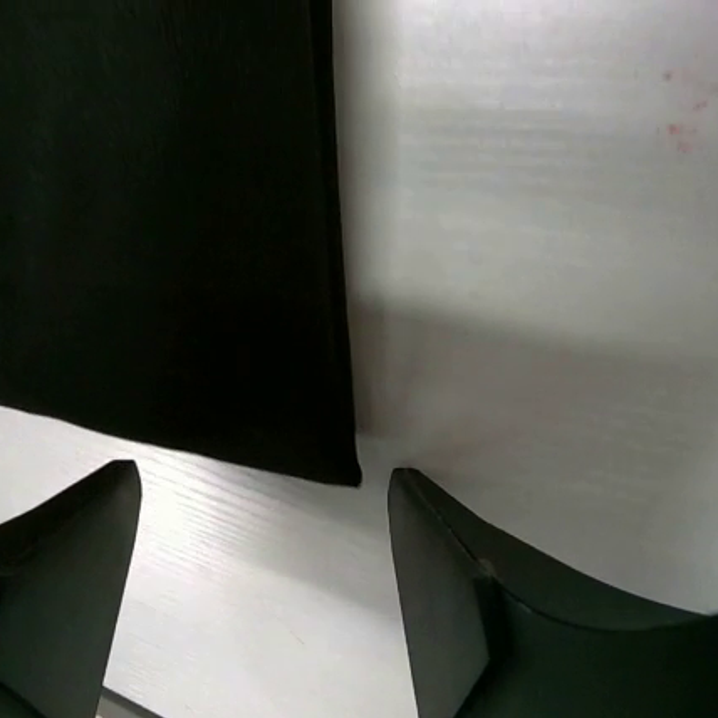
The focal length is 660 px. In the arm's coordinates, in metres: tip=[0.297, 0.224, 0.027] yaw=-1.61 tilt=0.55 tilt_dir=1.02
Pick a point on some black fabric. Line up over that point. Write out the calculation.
Black fabric: at (57, 208)
Spot straight below the gripper: (286, 458)
Offset right in the picture ≈ -0.057 m
Offset up in the picture ≈ 0.052 m
Picture right, in the arm's axes = (cos(yaw), sin(yaw)) = (cos(-1.61), sin(-1.61)) = (-0.039, -0.999)
Picture up, in the arm's axes = (-sin(yaw), cos(yaw)) = (0.999, -0.039)
Move = offset right * picture right + offset up * picture up = -0.057 * (-0.039, -0.999) + 0.052 * (0.999, -0.039) = (0.054, 0.055) m
Goal = tip + move = (0.297, 0.224) + (0.054, 0.055) = (0.351, 0.279) m
Distance to move = sqrt(0.054^2 + 0.055^2) = 0.077 m
Lined up before moving (within 0.02 m)? 0.077 >= 0.02, so no
